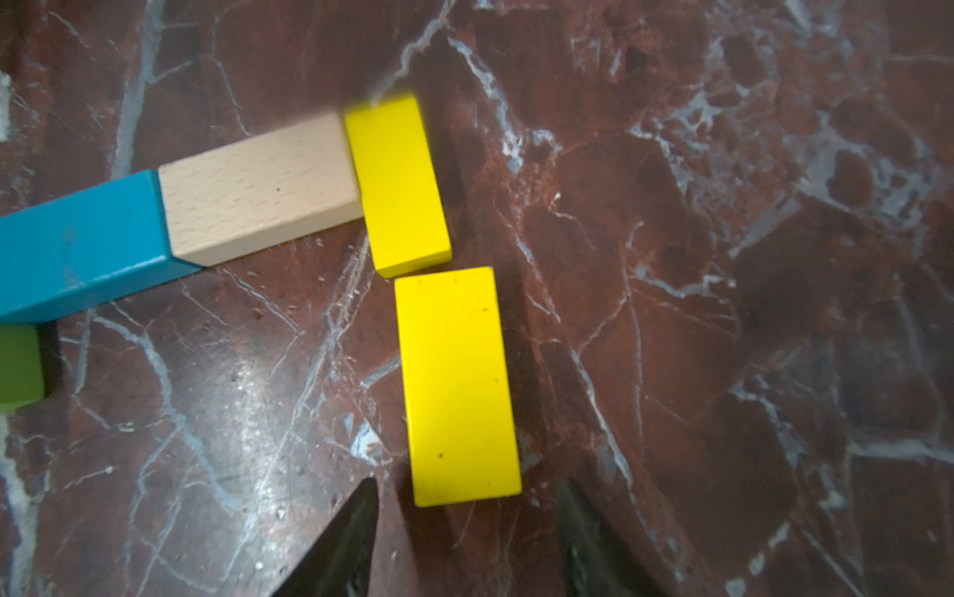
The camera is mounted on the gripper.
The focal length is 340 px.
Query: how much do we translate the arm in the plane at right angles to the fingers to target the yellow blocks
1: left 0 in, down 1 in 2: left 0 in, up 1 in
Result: 2
